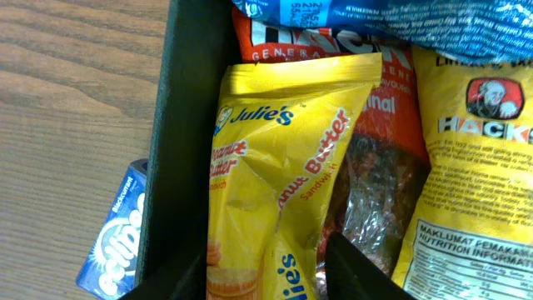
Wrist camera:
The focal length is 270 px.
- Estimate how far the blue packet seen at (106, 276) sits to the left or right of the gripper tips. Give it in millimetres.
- 85 mm left
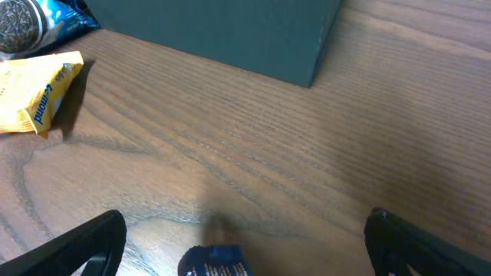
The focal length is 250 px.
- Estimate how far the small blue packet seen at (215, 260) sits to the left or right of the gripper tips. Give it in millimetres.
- 13 mm left
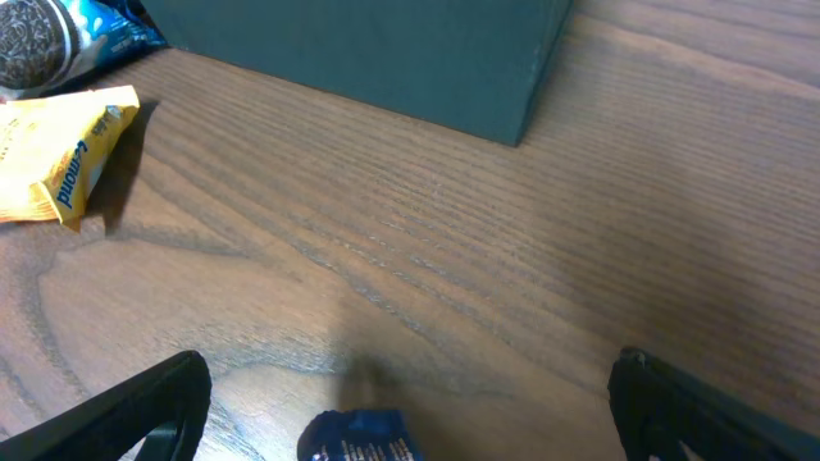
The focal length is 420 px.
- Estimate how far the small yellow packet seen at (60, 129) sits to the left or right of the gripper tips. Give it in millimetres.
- 148 mm left
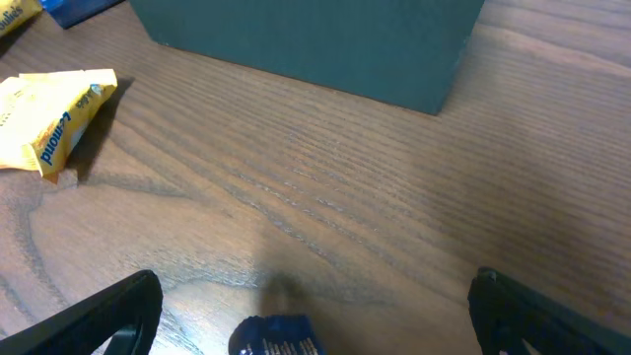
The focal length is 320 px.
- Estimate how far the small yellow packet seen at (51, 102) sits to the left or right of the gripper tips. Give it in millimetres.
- 145 mm left
